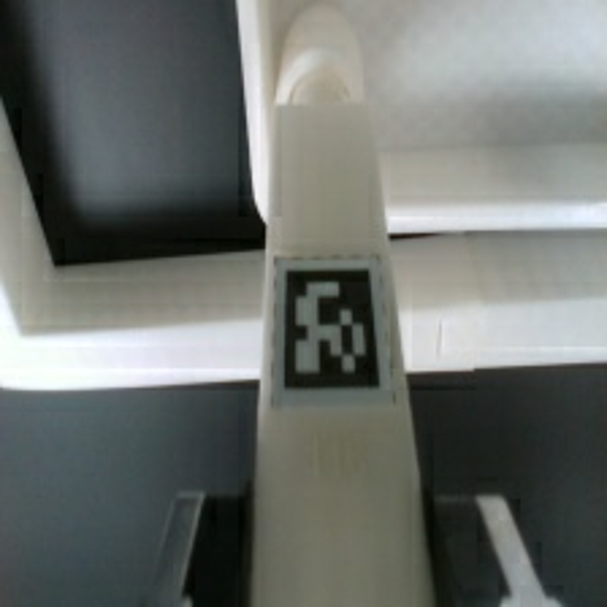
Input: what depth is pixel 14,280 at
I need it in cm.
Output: 19.2
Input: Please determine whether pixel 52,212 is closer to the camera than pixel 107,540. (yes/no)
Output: yes
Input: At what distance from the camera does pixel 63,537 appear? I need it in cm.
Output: 30.5
